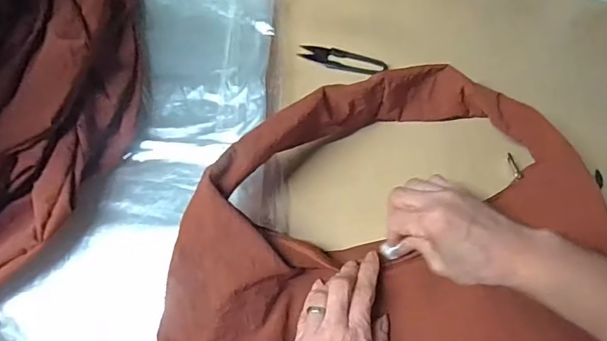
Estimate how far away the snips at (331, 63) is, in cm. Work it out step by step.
Endpoints: (298, 52), (387, 69)
Real size ≈ 10.2 cm
Apparent size = √((387 - 298)² + (69 - 52)²) = 91 px
Focal length ≈ 450 px
Distance from the camera = focal length × real size / apparent size = 450 × 10.2 / 91 = 50.4 cm
